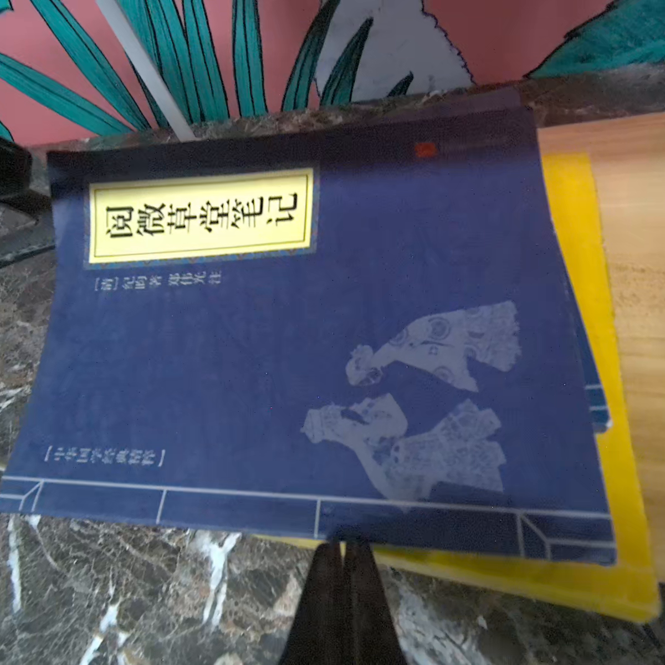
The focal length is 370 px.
**Does the yellow label measure less than 2 centimeters from side to side? (Y/N)**
N

**What's the z-distance of the yellow book @ 573,211 from the camera?**
13.3 centimeters

**Which one's further back, the yellow label or the blue book @ 315,358?**
the yellow label

